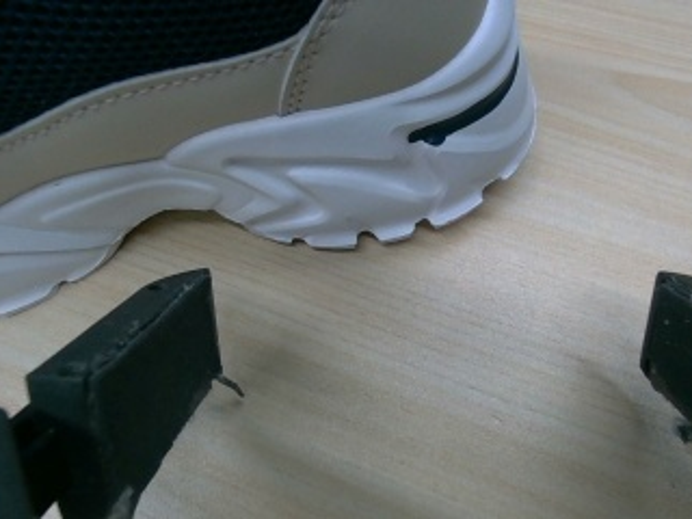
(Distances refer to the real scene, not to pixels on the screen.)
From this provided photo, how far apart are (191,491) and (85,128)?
7.3 centimetres

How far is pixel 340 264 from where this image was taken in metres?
0.120

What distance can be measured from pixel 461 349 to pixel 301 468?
0.043 metres

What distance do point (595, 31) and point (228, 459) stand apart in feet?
0.576

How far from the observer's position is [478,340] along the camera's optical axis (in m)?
0.107

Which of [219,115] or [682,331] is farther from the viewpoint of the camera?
[219,115]

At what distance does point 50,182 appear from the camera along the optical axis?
0.099 m

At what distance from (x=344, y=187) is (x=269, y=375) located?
0.045 m

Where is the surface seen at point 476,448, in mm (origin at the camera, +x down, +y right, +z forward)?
(40, 27, 96)

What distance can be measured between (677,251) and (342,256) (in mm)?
87

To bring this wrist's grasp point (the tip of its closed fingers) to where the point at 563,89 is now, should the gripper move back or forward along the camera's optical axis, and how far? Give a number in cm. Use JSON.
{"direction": "forward", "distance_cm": 3.3}

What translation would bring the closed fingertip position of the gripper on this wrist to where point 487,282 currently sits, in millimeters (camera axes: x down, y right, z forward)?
(-1, 17, 3)

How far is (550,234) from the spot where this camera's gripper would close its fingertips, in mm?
38

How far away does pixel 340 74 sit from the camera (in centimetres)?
8.7

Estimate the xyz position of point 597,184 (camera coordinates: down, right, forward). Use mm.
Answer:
(-21, 71, 126)

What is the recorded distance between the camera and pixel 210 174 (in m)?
0.105

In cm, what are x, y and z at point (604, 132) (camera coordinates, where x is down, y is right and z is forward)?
(-3.8, 7.8, 13.5)

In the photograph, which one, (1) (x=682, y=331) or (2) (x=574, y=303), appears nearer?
(1) (x=682, y=331)

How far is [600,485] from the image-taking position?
90mm

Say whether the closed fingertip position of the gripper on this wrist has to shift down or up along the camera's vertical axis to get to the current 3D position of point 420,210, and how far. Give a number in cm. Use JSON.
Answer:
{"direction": "up", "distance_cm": 1.8}

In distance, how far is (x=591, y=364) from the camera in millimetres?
102

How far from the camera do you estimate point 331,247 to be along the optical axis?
0.400ft

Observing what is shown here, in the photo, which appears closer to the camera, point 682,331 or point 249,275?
point 682,331

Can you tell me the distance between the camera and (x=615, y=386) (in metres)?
0.099

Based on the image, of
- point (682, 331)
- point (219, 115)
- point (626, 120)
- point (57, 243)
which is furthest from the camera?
point (626, 120)

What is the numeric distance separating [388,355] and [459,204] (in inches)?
1.59

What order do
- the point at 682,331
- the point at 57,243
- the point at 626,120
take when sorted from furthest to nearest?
1. the point at 626,120
2. the point at 57,243
3. the point at 682,331
